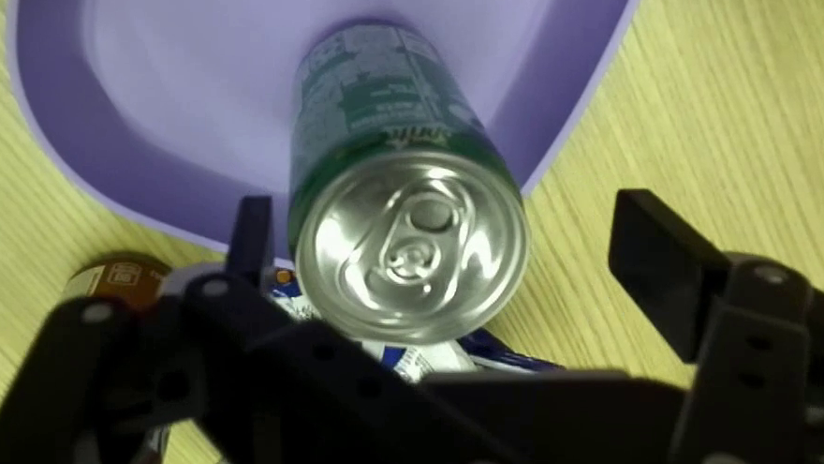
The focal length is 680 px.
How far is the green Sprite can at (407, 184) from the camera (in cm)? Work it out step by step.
Real size ≈ 5.3 cm
Edges: (290, 184), (515, 184)
Apparent size = 515 − 290 = 225 px
Depth = focal length × real size ÷ apparent size = 680 × 5.3 ÷ 225 = 16.0 cm
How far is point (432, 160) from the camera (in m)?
0.15
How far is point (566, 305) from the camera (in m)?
0.30
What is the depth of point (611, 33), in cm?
21.6
